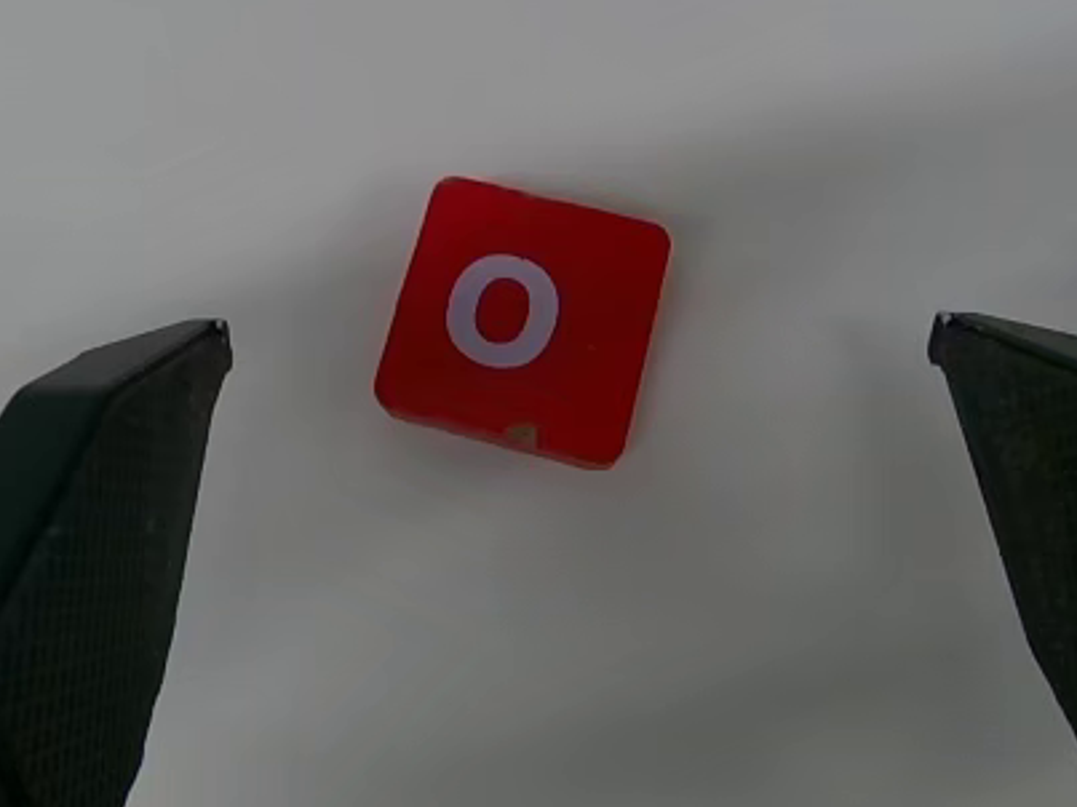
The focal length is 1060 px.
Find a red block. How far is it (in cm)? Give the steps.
Pixel: (519, 338)
Edges: (402, 293), (644, 350)
Apparent size = sqrt((644 - 402)^2 + (350 - 293)^2) = 249 px
True size: about 2.9 cm
Distance from the camera = focal length * true size / apparent size = 1060 * 2.9 / 249 = 12.3 cm
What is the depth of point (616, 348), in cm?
12.2
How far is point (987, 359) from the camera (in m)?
0.10
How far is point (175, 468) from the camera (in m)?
0.09
